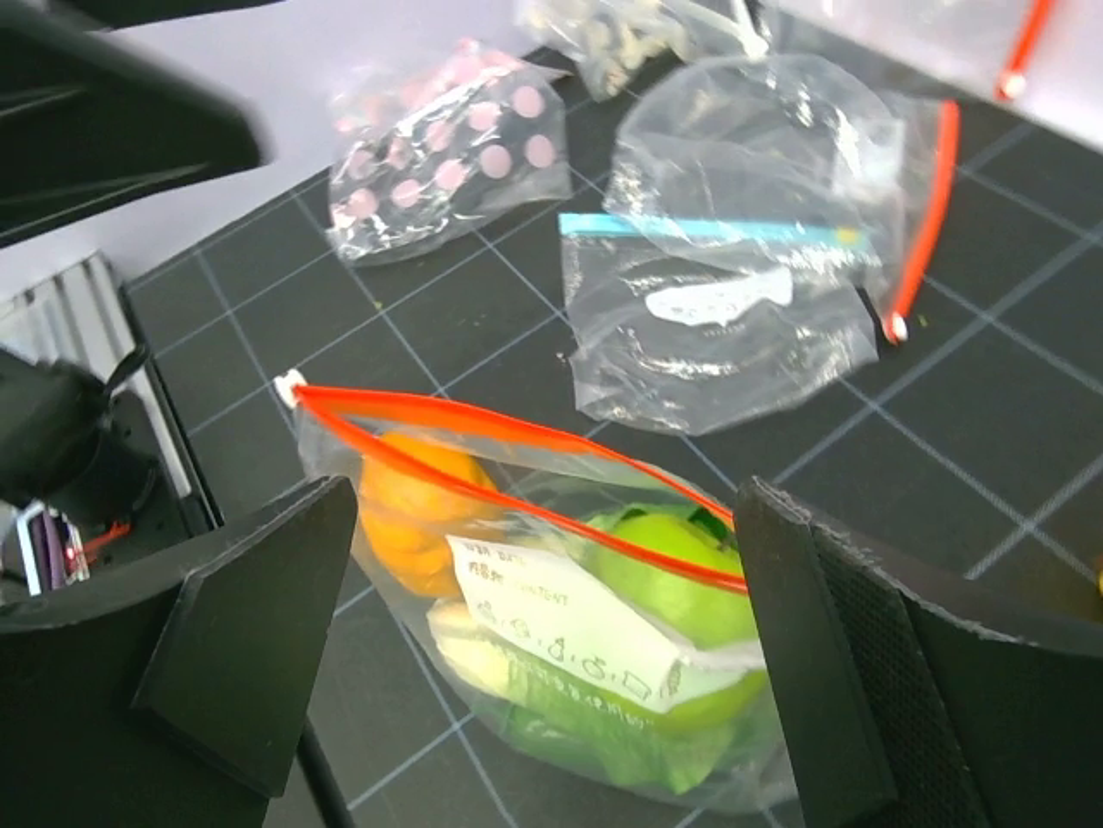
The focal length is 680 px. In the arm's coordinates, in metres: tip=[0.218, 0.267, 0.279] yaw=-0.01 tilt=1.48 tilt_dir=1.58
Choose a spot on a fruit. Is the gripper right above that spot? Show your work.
Fruit: at (714, 616)
Spot straight below the gripper: (596, 624)
Error right in the image ≈ 0.038 m
Error up in the image ≈ 0.002 m
Image right, in the arm's axes = (cos(yaw), sin(yaw)) = (cos(-0.01), sin(-0.01)) = (1.000, -0.010)
Image up, in the arm's axes = (-sin(yaw), cos(yaw)) = (0.010, 1.000)
Move = error right * image right + error up * image up = 0.038 * (1.000, -0.010) + 0.002 * (0.010, 1.000) = (0.038, 0.002) m
Goal = tip + move = (0.218, 0.267) + (0.038, 0.002) = (0.256, 0.269) m
Distance to move = sqrt(0.038^2 + 0.002^2) = 0.038 m
Lined up (within 0.02 m)? 0.038 >= 0.02, so no
